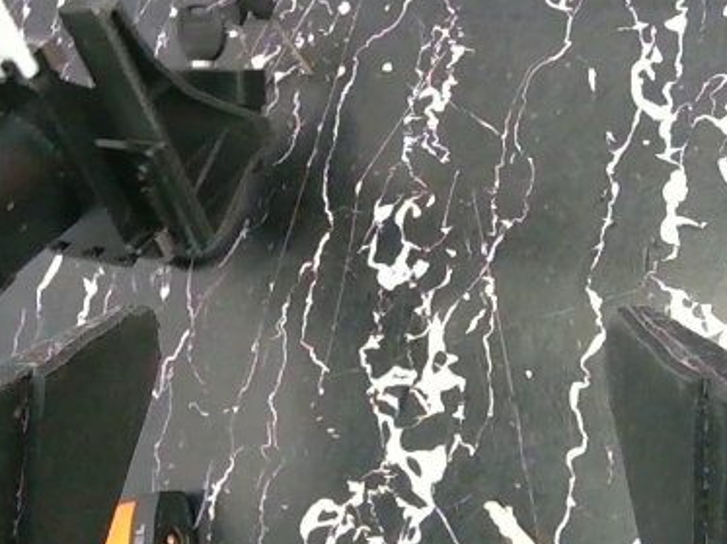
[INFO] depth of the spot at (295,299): 0.36 metres
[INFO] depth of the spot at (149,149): 0.27 metres
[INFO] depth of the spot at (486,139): 0.33 metres
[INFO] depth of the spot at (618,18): 0.31 metres
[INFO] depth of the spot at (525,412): 0.29 metres
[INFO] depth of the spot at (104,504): 0.13 metres
